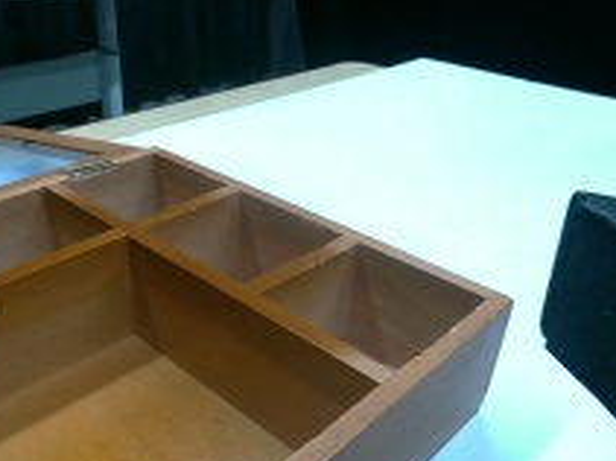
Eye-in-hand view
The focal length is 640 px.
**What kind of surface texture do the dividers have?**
Smooth wood with faint grain

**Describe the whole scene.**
An open wooden box with several empty compartments sits on a bright, pale tabletop. A dark object, probably part of the gripper, juts in from the right edge. The background is mostly dark, with what looks like black curtain and a pole at the upper left.

**How far is point (182,439) from me, looking through this camera in meters? Digits only.**
0.218

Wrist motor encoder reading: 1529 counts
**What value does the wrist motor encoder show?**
1529 counts

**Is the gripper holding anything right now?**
No, nothing visible

**How far is the box at (173,377) away from point (153,418) in meters? Digits only.**
0.023

